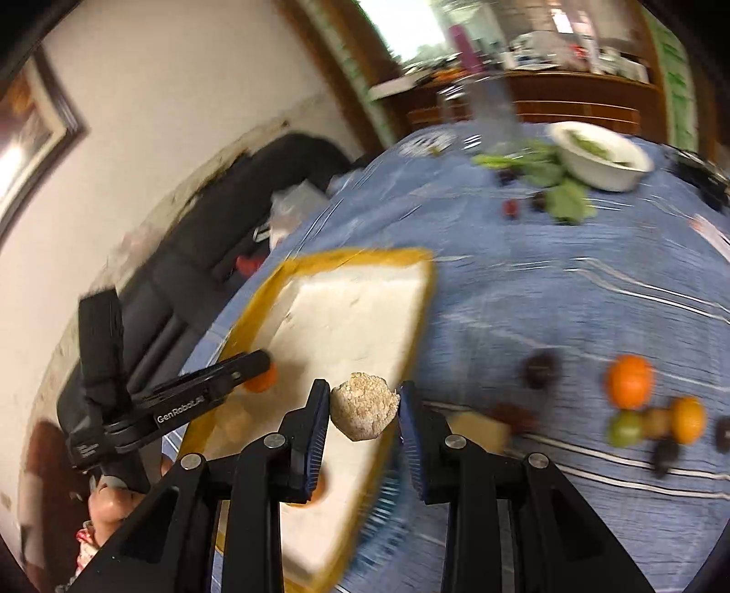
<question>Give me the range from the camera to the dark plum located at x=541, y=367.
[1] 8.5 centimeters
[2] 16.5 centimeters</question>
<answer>2</answer>
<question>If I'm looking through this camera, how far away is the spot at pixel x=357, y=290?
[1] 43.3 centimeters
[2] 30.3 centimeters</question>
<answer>2</answer>
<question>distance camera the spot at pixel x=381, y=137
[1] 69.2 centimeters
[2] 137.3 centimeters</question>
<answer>2</answer>
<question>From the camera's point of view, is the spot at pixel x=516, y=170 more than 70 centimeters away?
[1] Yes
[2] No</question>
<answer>2</answer>
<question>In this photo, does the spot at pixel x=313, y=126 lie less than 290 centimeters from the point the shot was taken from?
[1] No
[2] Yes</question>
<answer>2</answer>
